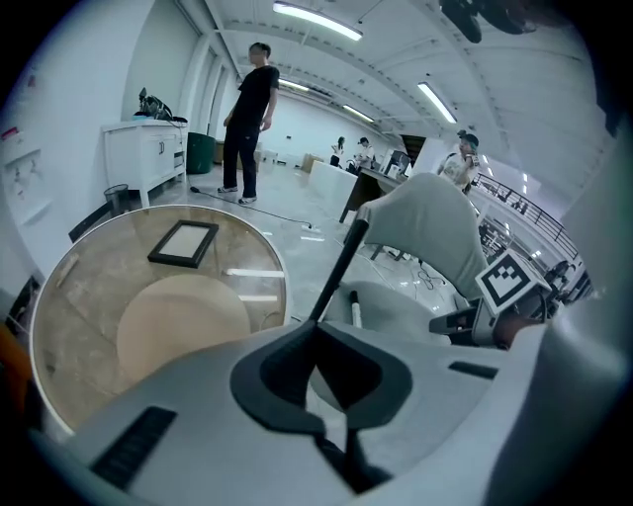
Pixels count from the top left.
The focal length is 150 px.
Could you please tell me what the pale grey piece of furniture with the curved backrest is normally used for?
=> Sitting on.
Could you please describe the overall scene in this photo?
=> A wide-angle view shows a bright indoor space with white walls and a shiny tiled floor. A round glass-topped table with a dark-framed object on it is on the left, next to a pale grey chair. A person in dark clothes stands beyond the table, and other people are further back.
Using depth, how far is the standing person located at [247, 119] from the point located at [354, 295] in metres?
=> 1.91 meters
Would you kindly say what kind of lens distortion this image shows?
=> Strong fisheye distortion, with dark corners.
Is the distance from the camera to the surface at [242, 200] greater than the distance to the point located at [354, 295]? Answer yes or no.
=> yes
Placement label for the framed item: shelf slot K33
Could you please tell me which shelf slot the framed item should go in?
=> Shelf slot K33.
Depth to the surface at [441, 156], please. Answer in metres.
=> 3.26 meters
What's the distance to the standing person located at [247, 119] from the camera position in metres?
=> 1.20 meters
